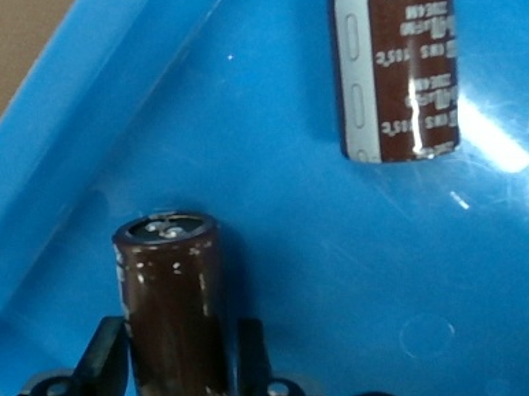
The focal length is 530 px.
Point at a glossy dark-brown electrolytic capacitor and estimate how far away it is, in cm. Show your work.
Location: (170, 277)
Edge pixels: (130, 336), (224, 323)
Size in pixels = sqrt((224 - 130)^2 + (336 - 323)^2) = 95 px
True size ≈ 2.6 cm
Distance = focal length * true size / size in pixels = 530 * 2.6 / 95 = 14.5 cm
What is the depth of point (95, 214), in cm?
16.3
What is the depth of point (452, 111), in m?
0.123
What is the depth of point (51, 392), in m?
0.116
